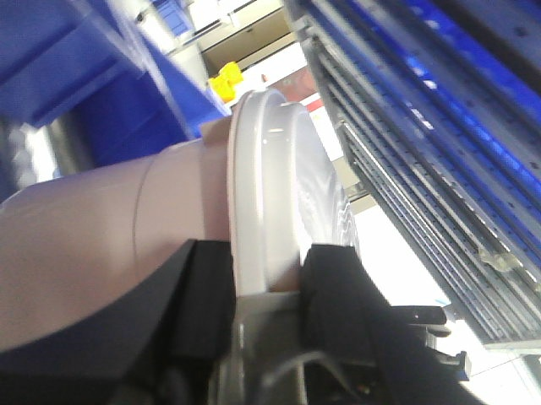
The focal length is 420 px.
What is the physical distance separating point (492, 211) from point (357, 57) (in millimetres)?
394

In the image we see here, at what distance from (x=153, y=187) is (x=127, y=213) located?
0.042 feet

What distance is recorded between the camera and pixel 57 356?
0.06 metres

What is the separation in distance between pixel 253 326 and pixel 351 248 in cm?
3.3

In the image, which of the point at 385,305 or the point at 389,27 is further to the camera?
the point at 389,27

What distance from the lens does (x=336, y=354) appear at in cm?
7.5

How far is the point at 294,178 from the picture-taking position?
0.12 meters

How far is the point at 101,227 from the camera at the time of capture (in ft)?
0.47

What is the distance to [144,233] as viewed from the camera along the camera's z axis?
0.460ft

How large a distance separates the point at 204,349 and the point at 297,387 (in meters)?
0.03

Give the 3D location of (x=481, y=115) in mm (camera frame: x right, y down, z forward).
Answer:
(260, -81, 497)

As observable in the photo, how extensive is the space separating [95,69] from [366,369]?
518 mm

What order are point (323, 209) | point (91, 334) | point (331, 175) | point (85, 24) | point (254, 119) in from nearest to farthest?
point (91, 334) → point (254, 119) → point (323, 209) → point (331, 175) → point (85, 24)

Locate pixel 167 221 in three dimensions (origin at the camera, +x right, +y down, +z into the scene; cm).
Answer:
(-3.0, 1.2, 13.5)

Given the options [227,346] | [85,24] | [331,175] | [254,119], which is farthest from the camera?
[85,24]

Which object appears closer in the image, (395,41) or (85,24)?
(85,24)

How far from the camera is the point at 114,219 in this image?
14.5 cm

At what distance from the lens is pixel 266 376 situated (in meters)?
0.09

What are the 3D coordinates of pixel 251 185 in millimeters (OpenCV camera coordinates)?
(-3, 0, 111)

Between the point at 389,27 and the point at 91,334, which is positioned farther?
the point at 389,27

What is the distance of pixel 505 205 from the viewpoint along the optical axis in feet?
2.24

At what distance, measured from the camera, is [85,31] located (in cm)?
45.1

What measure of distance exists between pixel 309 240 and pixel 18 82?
0.45 meters
